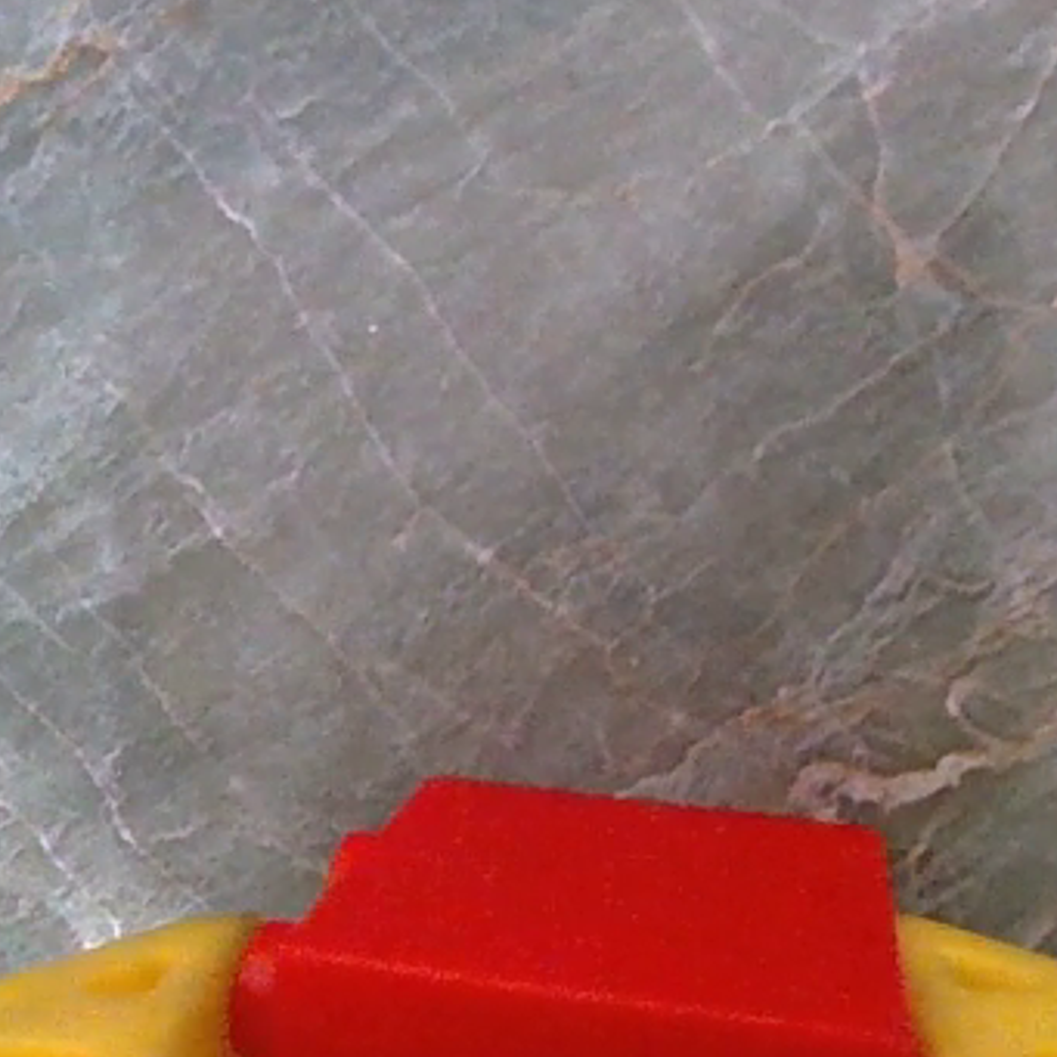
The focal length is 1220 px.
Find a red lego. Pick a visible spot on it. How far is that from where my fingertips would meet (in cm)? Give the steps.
Where the fingertips would meet: pixel (556, 972), depth ≈ 9.3 cm
Red lego: pixel (571, 1030), depth ≈ 7.0 cm
Ahead = object depth - fingertip depth = 7.0 - 9.3 = -2.3 cm
Right of the fingertips ≈ 0.1 cm
Down from the fingertips ≈ -0.6 cm
Total distance = sqrt(ahead^2 + right^2 + down^2) = sqrt((-2.3)^2 + 0.1^2 + (-0.6)^2) = 2.4 cm
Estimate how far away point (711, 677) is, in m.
0.098
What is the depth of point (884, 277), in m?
0.091
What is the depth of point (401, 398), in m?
0.100
